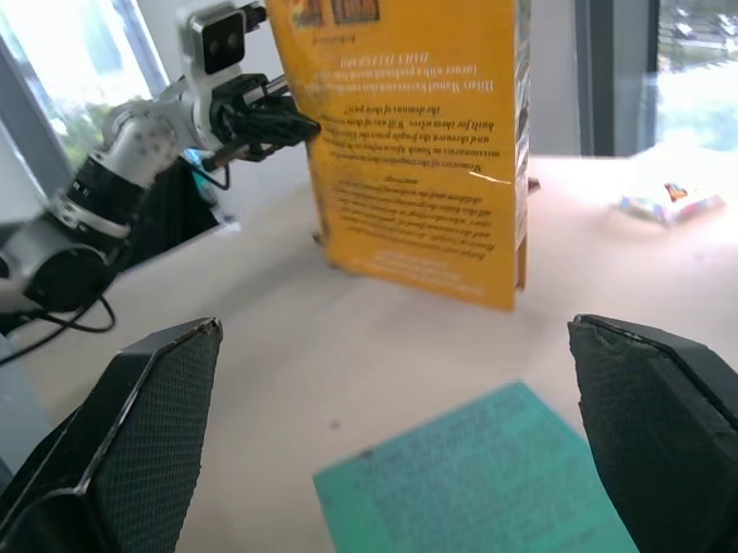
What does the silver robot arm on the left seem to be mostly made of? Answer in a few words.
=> Metal
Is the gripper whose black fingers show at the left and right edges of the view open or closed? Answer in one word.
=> Open
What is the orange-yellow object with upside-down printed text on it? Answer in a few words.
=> A book
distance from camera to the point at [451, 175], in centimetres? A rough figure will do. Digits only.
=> 33
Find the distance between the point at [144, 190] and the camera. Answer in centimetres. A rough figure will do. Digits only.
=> 44
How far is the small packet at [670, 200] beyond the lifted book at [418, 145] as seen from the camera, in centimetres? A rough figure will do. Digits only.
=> 17
